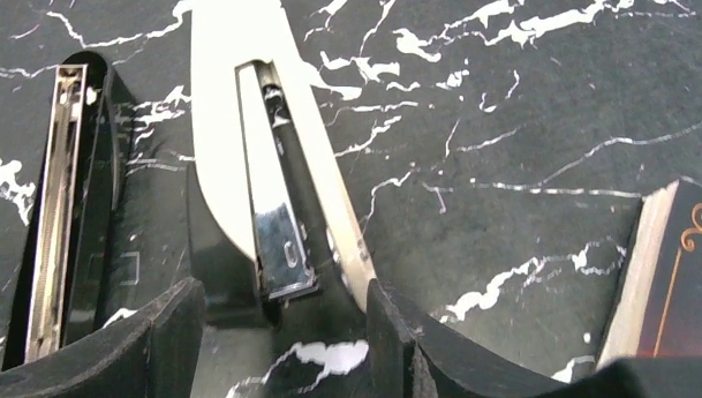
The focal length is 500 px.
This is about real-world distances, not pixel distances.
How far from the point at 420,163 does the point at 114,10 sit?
169 mm

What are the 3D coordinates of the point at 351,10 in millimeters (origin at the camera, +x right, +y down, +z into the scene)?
(-1, -85, 233)

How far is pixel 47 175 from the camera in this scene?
0.185 meters

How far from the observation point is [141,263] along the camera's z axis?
0.661ft

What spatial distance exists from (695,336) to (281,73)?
165mm

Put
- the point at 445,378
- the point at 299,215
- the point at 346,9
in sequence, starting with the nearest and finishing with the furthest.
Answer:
the point at 445,378
the point at 299,215
the point at 346,9

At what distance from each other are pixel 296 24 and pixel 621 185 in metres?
0.152

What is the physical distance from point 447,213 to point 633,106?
8.6 centimetres

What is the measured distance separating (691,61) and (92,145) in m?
0.242

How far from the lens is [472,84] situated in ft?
0.715

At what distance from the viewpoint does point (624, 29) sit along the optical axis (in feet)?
0.727

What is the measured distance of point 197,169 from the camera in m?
0.184

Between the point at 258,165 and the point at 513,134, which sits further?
the point at 513,134

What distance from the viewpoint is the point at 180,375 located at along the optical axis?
110 mm

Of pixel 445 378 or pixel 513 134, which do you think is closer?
pixel 445 378

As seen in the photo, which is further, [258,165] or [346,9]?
[346,9]

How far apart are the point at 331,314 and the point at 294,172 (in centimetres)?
5.7

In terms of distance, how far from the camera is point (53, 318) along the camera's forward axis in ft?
0.558

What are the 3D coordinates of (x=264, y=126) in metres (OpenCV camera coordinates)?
(-0.033, -0.027, 0.190)

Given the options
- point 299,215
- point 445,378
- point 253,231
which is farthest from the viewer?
point 299,215

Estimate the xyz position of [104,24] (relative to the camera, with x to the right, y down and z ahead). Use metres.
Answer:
(-0.122, -0.086, 0.241)

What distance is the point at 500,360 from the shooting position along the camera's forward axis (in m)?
0.085

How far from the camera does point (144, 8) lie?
0.243 metres
